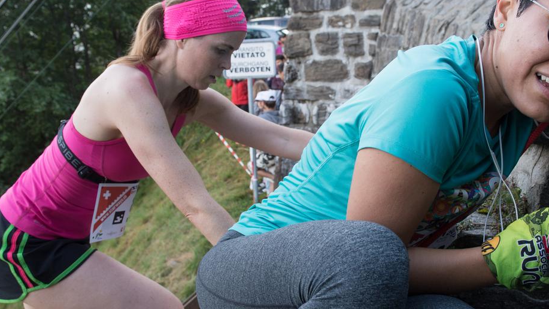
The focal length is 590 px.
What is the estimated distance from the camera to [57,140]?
2.06 metres

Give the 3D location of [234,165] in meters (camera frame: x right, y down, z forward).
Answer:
(-0.54, 0.15, 8.11)

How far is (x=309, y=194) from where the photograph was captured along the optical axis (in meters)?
1.29

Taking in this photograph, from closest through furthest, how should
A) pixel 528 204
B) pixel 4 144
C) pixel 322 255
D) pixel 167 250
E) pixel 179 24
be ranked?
1. pixel 322 255
2. pixel 528 204
3. pixel 179 24
4. pixel 167 250
5. pixel 4 144

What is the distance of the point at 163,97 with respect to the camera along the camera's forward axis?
2.05m

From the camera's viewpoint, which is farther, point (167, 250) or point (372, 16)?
point (167, 250)

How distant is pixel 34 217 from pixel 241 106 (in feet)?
21.4

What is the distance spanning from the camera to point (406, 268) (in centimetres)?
102

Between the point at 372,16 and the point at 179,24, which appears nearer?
the point at 179,24

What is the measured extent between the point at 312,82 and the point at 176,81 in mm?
3515

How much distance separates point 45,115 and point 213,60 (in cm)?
1149

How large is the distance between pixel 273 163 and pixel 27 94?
7.59m

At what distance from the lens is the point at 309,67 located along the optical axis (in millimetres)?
5473

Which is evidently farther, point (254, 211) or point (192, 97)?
point (192, 97)

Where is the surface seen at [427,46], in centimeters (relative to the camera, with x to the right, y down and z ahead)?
(33, -24, 126)

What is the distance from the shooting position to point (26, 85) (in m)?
12.4

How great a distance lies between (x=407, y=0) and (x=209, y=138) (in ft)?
19.7

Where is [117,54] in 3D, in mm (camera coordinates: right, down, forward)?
(-3760, -2400, 14434)

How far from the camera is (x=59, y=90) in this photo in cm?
1268

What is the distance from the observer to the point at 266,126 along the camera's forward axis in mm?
2245

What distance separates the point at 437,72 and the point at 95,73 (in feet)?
45.3

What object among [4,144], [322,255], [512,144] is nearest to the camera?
[322,255]

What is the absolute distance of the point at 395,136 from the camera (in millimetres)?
1029
